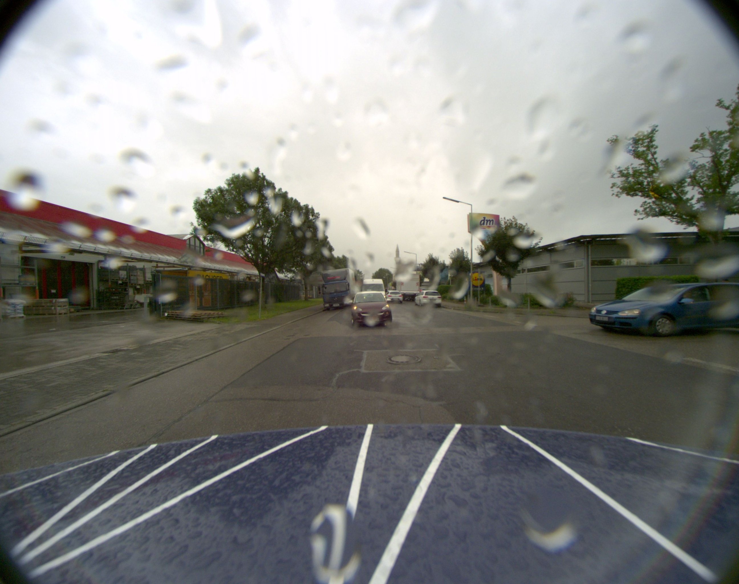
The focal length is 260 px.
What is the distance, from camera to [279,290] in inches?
1291

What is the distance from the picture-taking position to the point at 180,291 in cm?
1618

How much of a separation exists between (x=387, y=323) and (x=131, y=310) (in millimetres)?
26471

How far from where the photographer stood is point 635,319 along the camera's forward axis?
7198 mm

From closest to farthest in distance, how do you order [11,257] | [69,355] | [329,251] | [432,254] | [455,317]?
[69,355] → [455,317] → [11,257] → [329,251] → [432,254]

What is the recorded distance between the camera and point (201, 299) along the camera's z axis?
18.1 m

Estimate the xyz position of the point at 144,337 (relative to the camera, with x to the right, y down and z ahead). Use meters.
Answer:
(-8.14, 1.54, 9.33)

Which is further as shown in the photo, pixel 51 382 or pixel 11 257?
pixel 11 257

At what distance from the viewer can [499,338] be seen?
8038mm

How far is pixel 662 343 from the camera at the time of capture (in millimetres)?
6846

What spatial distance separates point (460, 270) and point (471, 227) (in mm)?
7720

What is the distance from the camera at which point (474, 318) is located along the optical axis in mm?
13349

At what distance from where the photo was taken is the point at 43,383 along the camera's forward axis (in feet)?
16.2

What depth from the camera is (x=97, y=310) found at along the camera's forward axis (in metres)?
24.1

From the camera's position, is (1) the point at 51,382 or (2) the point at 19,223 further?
(2) the point at 19,223

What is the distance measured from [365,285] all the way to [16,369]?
18.6 m

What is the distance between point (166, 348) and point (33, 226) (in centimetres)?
2502

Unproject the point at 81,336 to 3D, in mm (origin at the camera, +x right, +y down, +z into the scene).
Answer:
(-10716, 1551, 9606)

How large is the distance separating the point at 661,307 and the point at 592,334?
172cm

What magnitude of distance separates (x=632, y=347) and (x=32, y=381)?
13.2 m

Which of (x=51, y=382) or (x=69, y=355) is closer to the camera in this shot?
(x=51, y=382)

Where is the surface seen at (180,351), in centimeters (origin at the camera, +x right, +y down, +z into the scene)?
(-572, 169, 778)

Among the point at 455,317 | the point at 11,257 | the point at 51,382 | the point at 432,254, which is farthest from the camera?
the point at 432,254
